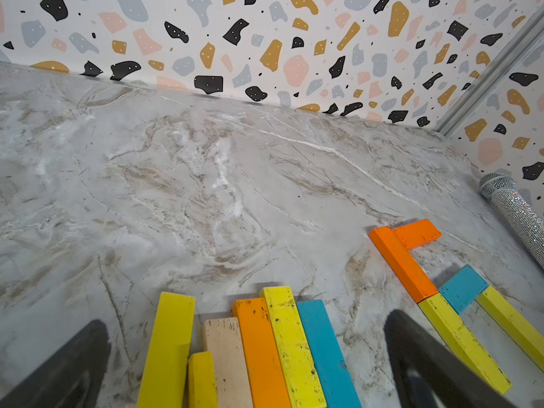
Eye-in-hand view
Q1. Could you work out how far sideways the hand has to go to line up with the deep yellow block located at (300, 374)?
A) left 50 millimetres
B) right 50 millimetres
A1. B

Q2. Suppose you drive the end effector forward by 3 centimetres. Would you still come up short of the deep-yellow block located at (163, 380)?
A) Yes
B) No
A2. A

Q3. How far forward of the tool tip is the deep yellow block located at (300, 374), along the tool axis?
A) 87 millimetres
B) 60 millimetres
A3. B

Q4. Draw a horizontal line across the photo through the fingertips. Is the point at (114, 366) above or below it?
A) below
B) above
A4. A

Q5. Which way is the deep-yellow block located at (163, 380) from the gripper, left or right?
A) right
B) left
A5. B

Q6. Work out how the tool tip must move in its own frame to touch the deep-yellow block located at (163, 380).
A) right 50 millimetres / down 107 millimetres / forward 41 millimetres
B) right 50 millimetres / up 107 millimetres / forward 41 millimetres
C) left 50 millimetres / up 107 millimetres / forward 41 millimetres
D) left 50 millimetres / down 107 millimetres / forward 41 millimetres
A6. D

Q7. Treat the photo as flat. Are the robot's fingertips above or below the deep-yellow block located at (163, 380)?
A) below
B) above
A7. B

